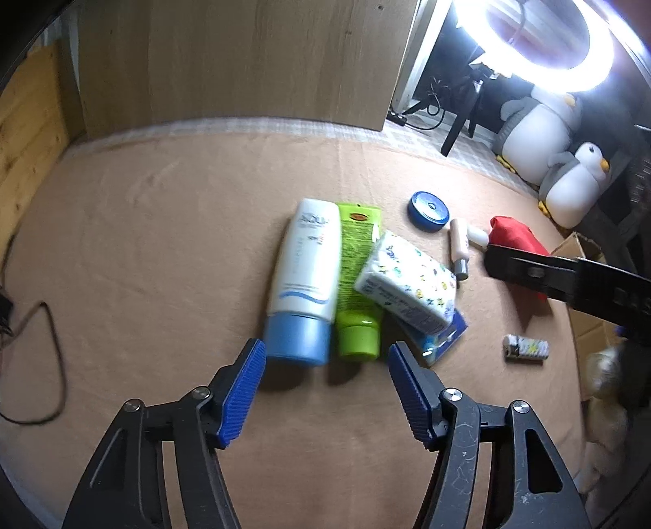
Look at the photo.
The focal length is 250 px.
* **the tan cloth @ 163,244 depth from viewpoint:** 19.6 centimeters
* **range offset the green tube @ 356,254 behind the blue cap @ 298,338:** 5.6 centimeters
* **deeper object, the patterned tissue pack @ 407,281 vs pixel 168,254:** pixel 168,254
